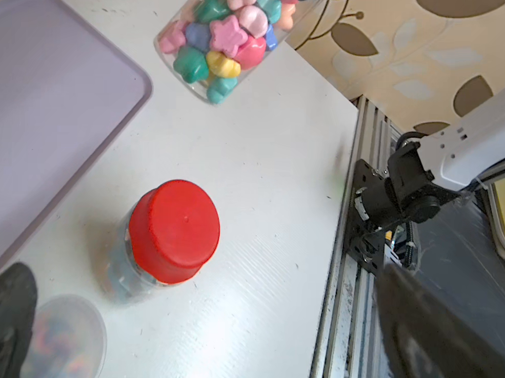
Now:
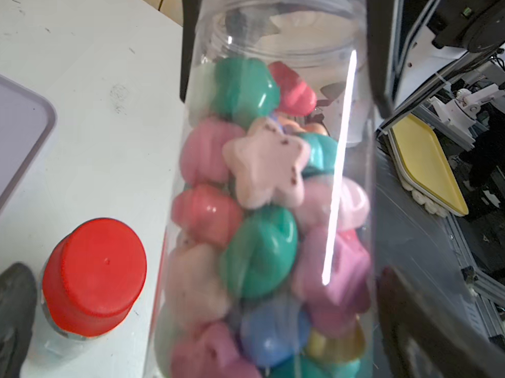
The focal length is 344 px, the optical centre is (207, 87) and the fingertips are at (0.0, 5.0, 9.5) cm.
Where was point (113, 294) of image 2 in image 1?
[188, 249]
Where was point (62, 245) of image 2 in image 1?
[150, 194]
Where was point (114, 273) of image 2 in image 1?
[191, 231]
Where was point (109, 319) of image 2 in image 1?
[182, 270]
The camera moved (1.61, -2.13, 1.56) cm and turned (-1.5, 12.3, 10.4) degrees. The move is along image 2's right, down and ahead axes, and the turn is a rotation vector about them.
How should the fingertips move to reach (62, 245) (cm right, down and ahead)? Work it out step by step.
Same point in image 1: (150, 194)
Lens distortion: small
With the camera's turn undone = (150, 194) rotated by (1.5, -12.3, -10.4) degrees = (92, 206)
Shift in y = 206 − 245 = -39 px
Pixels from centre = 206 − 87 = 119 px
Depth = (focal length × move down − pixels from centre × move ahead) / shift = (344 × (-2.13) − 119 × 1.56) / (-39) = (-732.72 − 185.64) / (-39) = -918.36 / (-39) = 23.5 cm
Right of the camera ≈ -10.0 cm
Down from the camera ≈ 10.2 cm
Offset = (right, down, depth) − fingertips = (-10.0, 10.2, 23.5) − (0.0, 5.0, 9.5) = (-10.0, 5.2, 14.0) cm
If I closed now, would that point be between the fingertips? no
